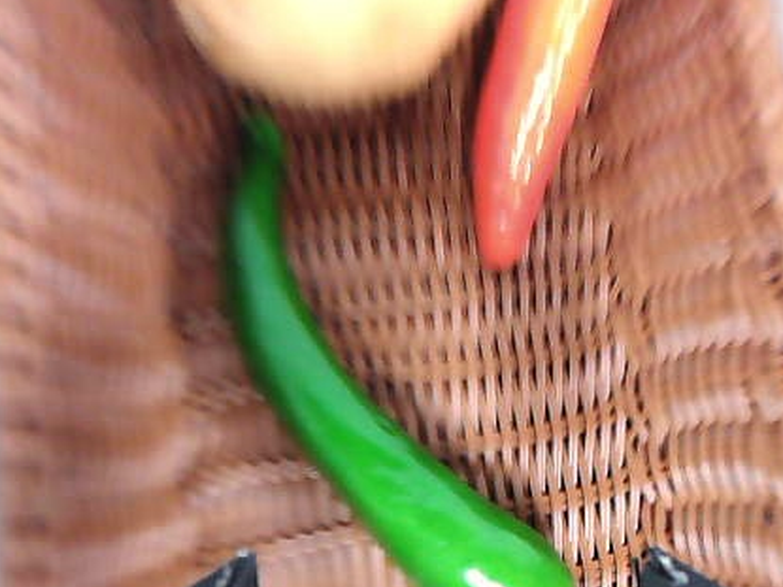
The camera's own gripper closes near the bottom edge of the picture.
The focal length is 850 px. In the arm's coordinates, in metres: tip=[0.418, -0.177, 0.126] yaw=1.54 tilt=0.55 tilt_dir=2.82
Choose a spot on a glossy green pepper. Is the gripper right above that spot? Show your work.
Glossy green pepper: at (382, 463)
Where the gripper would land: (393, 568)
Gap right in the picture ≈ -0.003 m
Gap up in the picture ≈ 0.026 m
Picture right, in the arm's axes = (cos(yaw), sin(yaw)) = (cos(1.54), sin(1.54)) = (0.031, 1.000)
Picture up, in the arm's axes = (-sin(yaw), cos(yaw)) = (-1.000, 0.031)
Move = gap right · picture right + gap up · picture up = -0.003 · (0.031, 1.000) + 0.026 · (-1.000, 0.031) = (-0.026, -0.002) m
Goal = tip + move = (0.418, -0.177) + (-0.026, -0.002) = (0.392, -0.179) m
Distance to move = √((-0.026)² + (-0.002)²) = 0.026 m
Lined up (within 0.02 m)? 0.026 ≥ 0.02, so no
